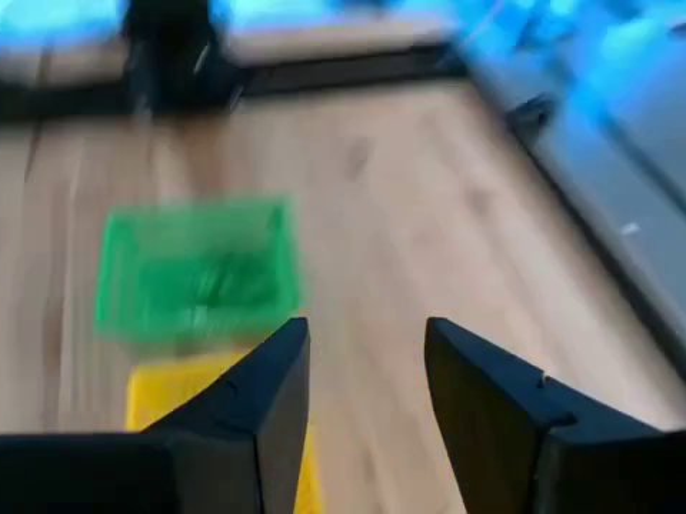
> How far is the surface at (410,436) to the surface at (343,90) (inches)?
The distance is about 16.9 inches.
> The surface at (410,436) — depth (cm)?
35.4 centimetres or so.
